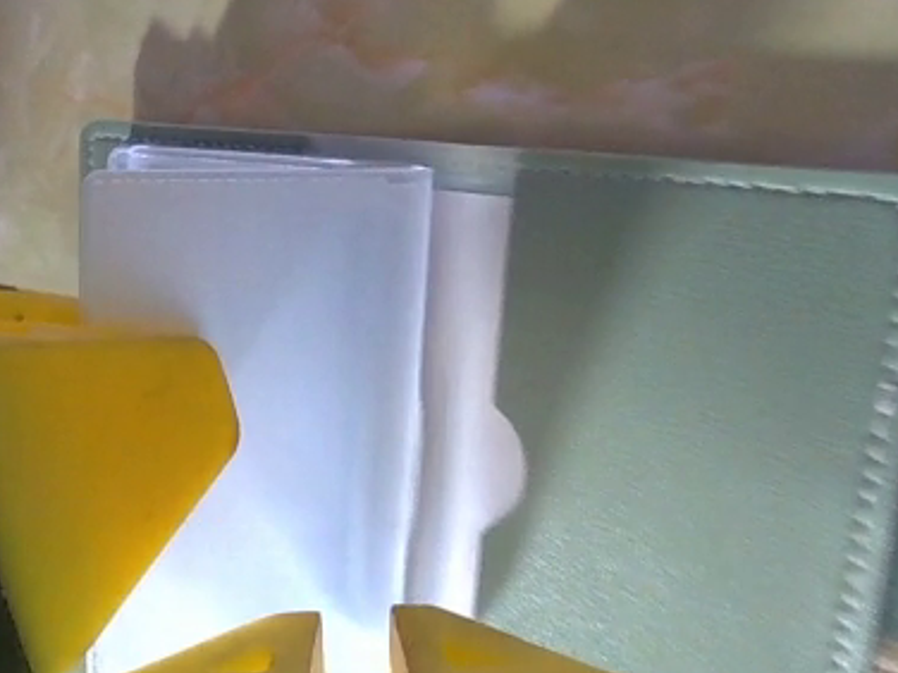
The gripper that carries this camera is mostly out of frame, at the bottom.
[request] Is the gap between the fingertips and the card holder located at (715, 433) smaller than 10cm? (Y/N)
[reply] Y
